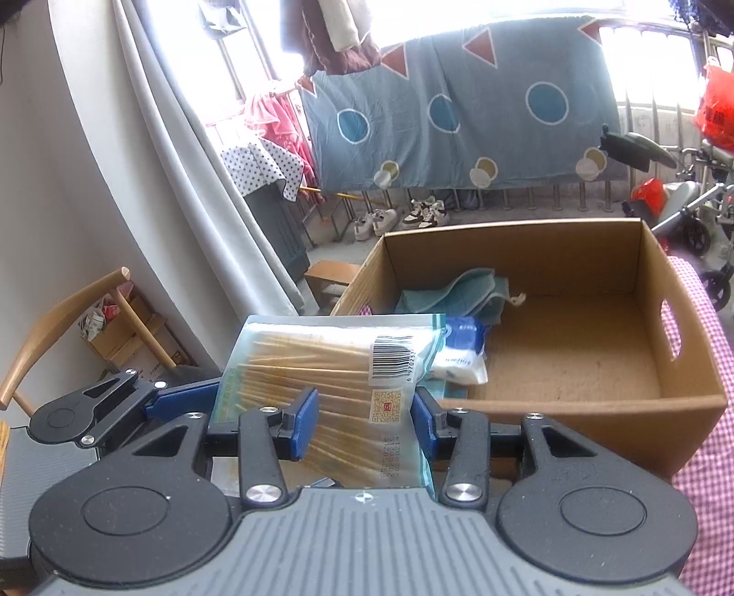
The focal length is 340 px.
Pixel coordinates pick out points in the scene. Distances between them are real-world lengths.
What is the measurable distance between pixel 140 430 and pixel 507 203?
1.83 metres

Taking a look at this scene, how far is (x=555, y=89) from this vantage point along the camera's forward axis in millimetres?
1090

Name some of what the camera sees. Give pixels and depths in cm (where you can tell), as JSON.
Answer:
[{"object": "pink checked cloth", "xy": [716, 459]}, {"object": "cardboard box", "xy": [679, 367]}, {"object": "teal cloth", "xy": [459, 289], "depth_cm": 43.1}, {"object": "tissue pack", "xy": [464, 353], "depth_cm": 34.8}]

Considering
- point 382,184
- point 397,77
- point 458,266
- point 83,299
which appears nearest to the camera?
point 458,266

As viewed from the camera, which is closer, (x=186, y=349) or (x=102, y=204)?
(x=102, y=204)

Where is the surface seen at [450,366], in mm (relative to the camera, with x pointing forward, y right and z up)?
(338, 86, -54)

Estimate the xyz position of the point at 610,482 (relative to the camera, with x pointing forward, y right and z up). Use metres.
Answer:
(0.057, 0.057, -0.039)

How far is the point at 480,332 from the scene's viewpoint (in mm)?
368

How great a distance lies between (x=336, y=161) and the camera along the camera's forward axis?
186.3 cm

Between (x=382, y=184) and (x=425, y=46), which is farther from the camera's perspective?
(x=382, y=184)

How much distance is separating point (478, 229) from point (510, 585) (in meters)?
0.41

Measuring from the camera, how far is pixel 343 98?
1580mm

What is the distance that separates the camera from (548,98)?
1136mm

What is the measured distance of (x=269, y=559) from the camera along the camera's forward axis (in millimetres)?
46

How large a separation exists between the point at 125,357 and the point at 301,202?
1.38m

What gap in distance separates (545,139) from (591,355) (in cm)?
139.3

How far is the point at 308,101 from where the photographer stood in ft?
5.47

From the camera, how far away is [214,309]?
1.17 meters
